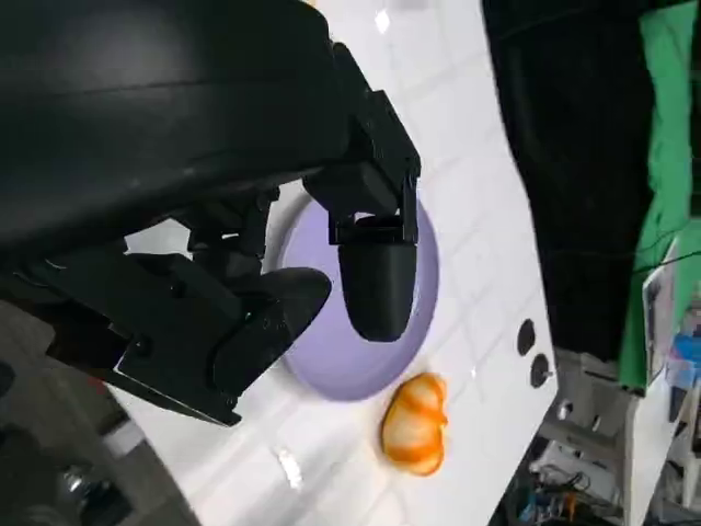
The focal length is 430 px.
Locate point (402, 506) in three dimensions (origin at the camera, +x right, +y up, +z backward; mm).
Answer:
(52, -274, -483)

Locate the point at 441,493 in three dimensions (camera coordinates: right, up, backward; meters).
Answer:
(0.108, -0.291, -0.542)

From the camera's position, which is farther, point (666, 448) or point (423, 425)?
point (666, 448)

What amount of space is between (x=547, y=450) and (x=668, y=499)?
2.180ft

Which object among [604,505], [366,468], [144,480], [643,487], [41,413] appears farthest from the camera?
[604,505]

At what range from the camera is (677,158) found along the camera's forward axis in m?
0.828

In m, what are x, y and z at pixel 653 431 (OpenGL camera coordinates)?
(0.833, -0.469, -1.196)

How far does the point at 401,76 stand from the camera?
1.354ft

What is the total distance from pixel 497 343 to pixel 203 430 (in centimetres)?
43.5

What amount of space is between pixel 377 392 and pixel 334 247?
0.460 feet

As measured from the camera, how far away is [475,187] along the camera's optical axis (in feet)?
1.725

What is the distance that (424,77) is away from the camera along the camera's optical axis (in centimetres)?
43.7

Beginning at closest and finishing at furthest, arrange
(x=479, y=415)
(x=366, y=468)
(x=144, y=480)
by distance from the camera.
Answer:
(x=366, y=468), (x=479, y=415), (x=144, y=480)

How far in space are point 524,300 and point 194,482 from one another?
1.713ft

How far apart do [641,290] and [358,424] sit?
720 mm

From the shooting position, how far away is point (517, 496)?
48.00 inches

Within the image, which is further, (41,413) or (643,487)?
(643,487)

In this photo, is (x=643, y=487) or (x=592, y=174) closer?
(x=592, y=174)

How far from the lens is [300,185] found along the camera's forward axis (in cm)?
34.2

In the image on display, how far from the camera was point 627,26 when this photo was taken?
675mm

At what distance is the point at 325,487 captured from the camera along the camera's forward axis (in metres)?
0.394

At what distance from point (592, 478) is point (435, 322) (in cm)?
231.9

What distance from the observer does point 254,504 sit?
33.9cm
